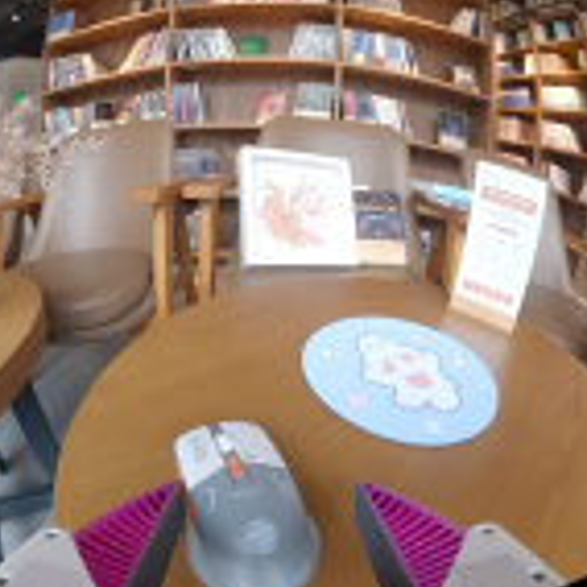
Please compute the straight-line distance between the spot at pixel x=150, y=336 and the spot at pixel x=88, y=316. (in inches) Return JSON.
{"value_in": 15.0}
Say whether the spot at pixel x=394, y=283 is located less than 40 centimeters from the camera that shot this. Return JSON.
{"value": false}
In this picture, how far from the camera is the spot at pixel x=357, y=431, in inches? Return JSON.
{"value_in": 10.1}
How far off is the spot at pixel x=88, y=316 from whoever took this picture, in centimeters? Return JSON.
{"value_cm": 64.0}
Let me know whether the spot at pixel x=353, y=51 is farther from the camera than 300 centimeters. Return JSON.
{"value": false}
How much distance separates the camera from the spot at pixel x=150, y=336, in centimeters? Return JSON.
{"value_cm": 35.7}
